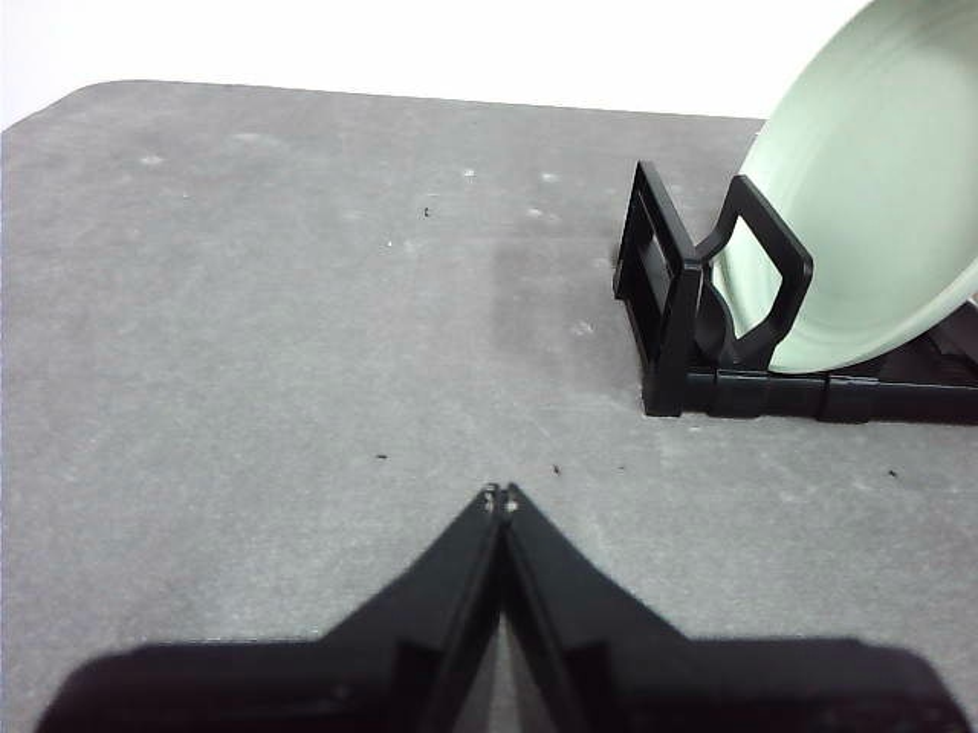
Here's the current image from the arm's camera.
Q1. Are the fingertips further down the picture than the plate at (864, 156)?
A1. yes

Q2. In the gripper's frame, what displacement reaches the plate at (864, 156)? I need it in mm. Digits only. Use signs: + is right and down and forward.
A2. 180, -49, 245

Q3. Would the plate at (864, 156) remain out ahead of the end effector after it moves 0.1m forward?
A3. yes

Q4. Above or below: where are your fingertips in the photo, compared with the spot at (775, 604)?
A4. above

